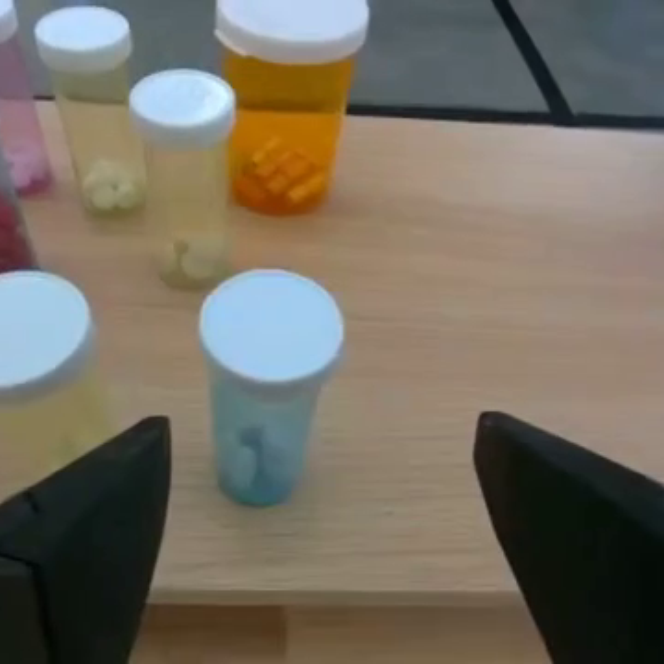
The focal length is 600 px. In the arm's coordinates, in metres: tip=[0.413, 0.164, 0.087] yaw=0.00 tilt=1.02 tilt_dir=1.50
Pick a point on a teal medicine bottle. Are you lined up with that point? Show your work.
Teal medicine bottle: pixel (268, 388)
Where the gripper would land, going straight down: (287, 535)
Error right in the image ≈ -0.011 m
Error up in the image ≈ 0.004 m
Image right, in the arm's axes = (cos(yaw), sin(yaw)) = (cos(0.00), sin(0.00)) = (1.000, 0.000)
Image up, in the arm's axes = (-sin(yaw), cos(yaw)) = (0.000, 1.000)
Move = error right × image right + error up × image up = -0.011 × (1.000, 0.000) + 0.004 × (0.000, 1.000) = (-0.011, 0.004) m
Target = tip + move = (0.413, 0.164) + (-0.011, 0.004) = (0.402, 0.168) m
Length of the move = √((-0.011)² + 0.004²) = 0.012 m
Lined up (within 0.02 m)? 0.012 < 0.02, so yes
